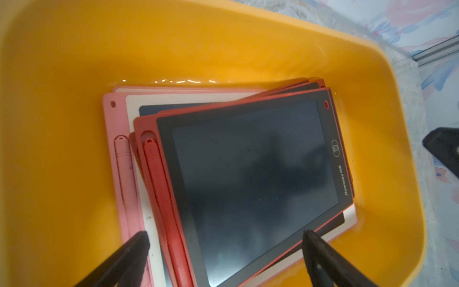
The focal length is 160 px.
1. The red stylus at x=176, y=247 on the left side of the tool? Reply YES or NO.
YES.
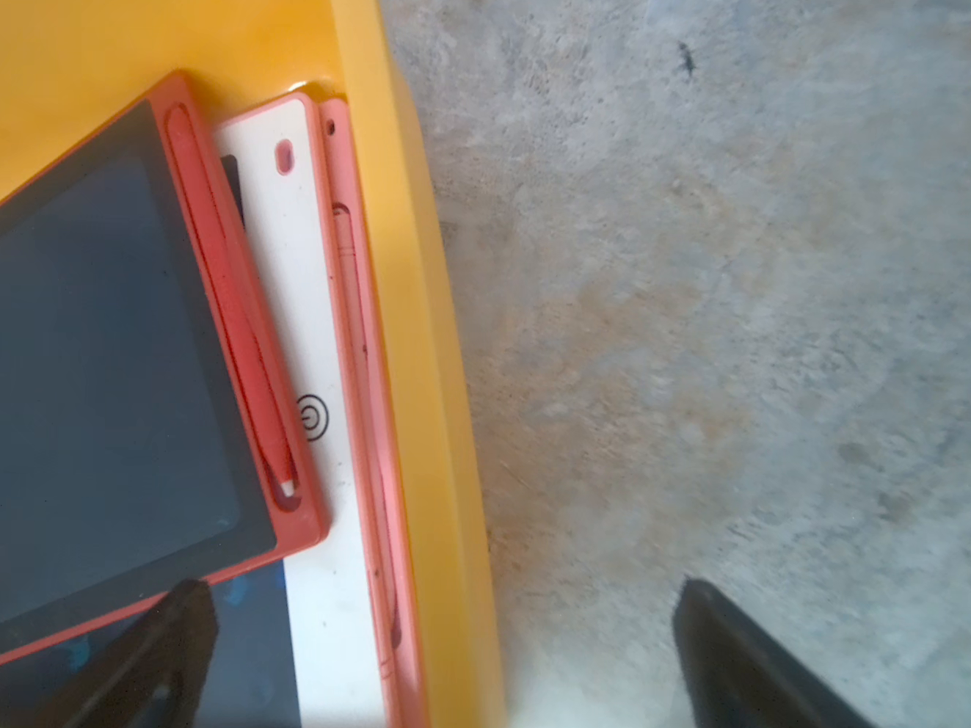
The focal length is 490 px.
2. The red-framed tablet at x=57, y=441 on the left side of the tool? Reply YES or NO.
YES.
